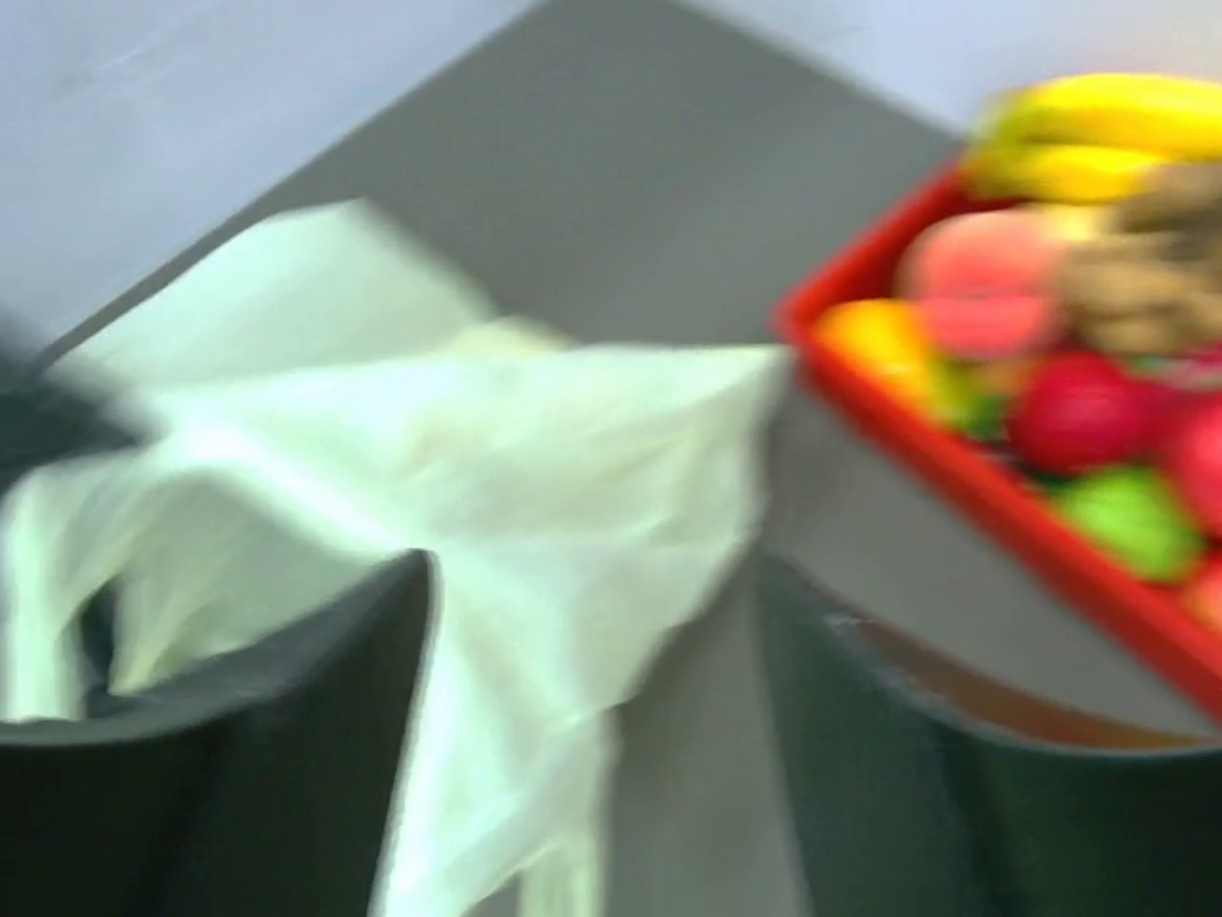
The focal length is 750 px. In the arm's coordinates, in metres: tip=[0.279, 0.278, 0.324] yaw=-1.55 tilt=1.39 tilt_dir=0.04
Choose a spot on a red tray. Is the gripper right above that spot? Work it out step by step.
Red tray: pixel (1148, 619)
Spot straight below the gripper: (649, 769)
Offset right in the picture ≈ 0.244 m
Offset up in the picture ≈ 0.054 m
Picture right, in the arm's axes = (cos(yaw), sin(yaw)) = (cos(-1.55), sin(-1.55)) = (0.021, -1.000)
Picture up, in the arm's axes = (-sin(yaw), cos(yaw)) = (1.000, 0.021)
Move = offset right * picture right + offset up * picture up = 0.244 * (0.021, -1.000) + 0.054 * (1.000, 0.021) = (0.059, -0.243) m
New position = tip + move = (0.279, 0.278) + (0.059, -0.243) = (0.338, 0.035) m
Length of the move = sqrt(0.059^2 + (-0.243)^2) = 0.250 m
Lined up (within 0.02 m)? 0.250 >= 0.02, so no
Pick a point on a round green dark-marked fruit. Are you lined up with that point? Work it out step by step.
Round green dark-marked fruit: pixel (1127, 511)
Spot straight below the gripper: (649, 769)
Offset right in the picture ≈ 0.252 m
Offset up in the picture ≈ 0.112 m
Picture right, in the arm's axes = (cos(yaw), sin(yaw)) = (cos(-1.55), sin(-1.55)) = (0.021, -1.000)
Picture up, in the arm's axes = (-sin(yaw), cos(yaw)) = (1.000, 0.021)
Move = offset right * picture right + offset up * picture up = 0.252 * (0.021, -1.000) + 0.112 * (1.000, 0.021) = (0.117, -0.250) m
New position = tip + move = (0.279, 0.278) + (0.117, -0.250) = (0.396, 0.028) m
Length of the move = sqrt(0.117^2 + (-0.250)^2) = 0.276 m
Lined up (within 0.02 m)? 0.276 >= 0.02, so no
